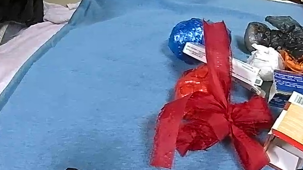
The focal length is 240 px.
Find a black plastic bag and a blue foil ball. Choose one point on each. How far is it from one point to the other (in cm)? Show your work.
Black plastic bag: pixel (280, 35), depth ≈ 37.2 cm
Blue foil ball: pixel (186, 37), depth ≈ 34.7 cm
Offset across the image ≈ 15.9 cm
Depth offset = 37.2 - 34.7 = 2.5 cm
Distance = √(offset across the image² + depth offset²) = √(15.9² + 2.5²) = 16.1 cm
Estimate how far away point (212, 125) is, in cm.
24.4
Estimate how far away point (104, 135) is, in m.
0.265
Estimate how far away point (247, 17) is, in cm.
52.9
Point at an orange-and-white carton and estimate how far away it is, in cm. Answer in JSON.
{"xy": [297, 130], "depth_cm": 21.7}
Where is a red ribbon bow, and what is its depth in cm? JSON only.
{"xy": [213, 119], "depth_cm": 24.6}
